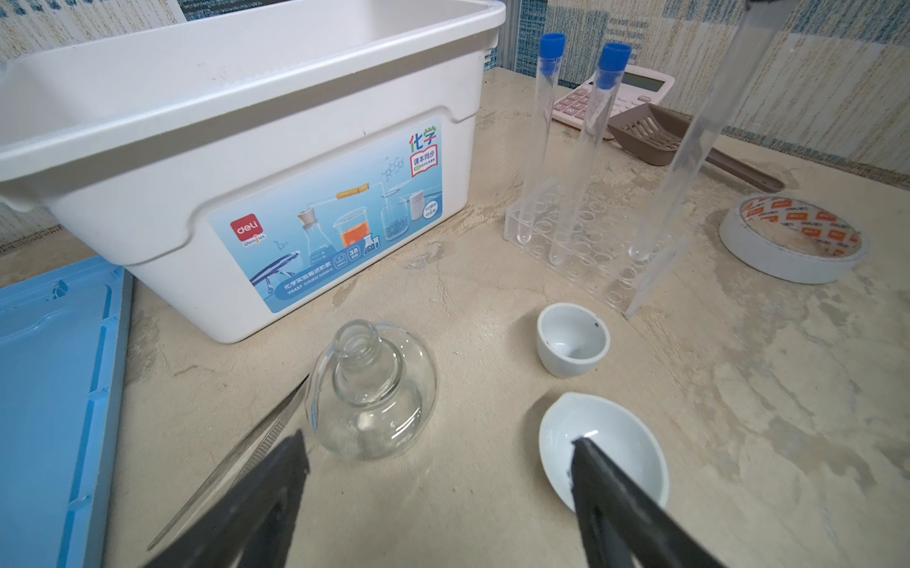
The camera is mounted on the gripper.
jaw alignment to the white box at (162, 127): left 124 millimeters; up 79 millimeters
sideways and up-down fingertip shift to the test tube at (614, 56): right 104 millimeters; up 111 millimeters
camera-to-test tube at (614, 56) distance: 180 millimeters
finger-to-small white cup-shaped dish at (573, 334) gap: 171 millimeters
